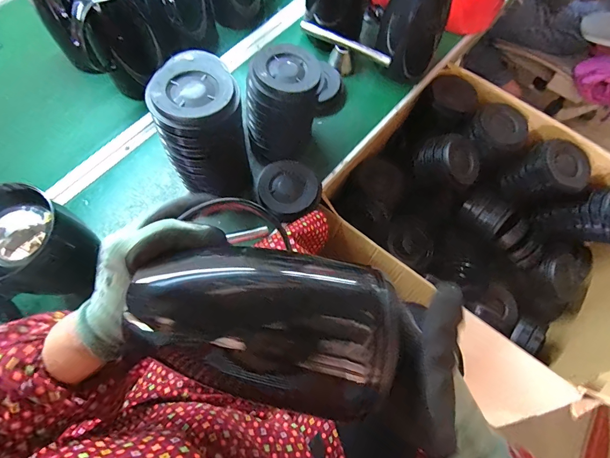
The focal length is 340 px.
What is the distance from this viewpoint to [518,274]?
78.6 centimetres

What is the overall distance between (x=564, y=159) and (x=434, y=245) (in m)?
0.325

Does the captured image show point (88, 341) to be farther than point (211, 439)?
No

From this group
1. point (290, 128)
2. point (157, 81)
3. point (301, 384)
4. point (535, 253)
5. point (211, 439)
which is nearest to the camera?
point (301, 384)

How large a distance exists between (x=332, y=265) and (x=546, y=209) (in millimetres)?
729

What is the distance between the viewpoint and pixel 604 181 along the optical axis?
754 millimetres

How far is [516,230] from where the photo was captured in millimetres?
749

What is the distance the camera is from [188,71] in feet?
1.549

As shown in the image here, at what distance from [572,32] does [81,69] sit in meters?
1.366

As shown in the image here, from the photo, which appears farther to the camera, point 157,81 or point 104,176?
point 104,176

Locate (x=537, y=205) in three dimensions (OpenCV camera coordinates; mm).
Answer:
(544, -55, 793)

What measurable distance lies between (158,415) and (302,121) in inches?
20.63

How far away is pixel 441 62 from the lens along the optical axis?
771 millimetres

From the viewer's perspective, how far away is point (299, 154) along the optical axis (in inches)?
26.81

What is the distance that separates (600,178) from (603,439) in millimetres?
926

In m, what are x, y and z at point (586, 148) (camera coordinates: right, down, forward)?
(0.632, -0.181, 0.760)

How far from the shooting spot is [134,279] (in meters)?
0.266

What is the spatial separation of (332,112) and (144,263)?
1.807ft

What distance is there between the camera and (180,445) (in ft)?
0.912

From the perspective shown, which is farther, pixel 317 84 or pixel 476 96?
pixel 476 96

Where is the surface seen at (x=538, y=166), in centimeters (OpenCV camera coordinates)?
(52.0, -13.8, 75.4)

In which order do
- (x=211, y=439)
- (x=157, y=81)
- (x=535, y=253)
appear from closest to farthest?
(x=211, y=439) → (x=157, y=81) → (x=535, y=253)

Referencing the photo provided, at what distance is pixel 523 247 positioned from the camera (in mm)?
761
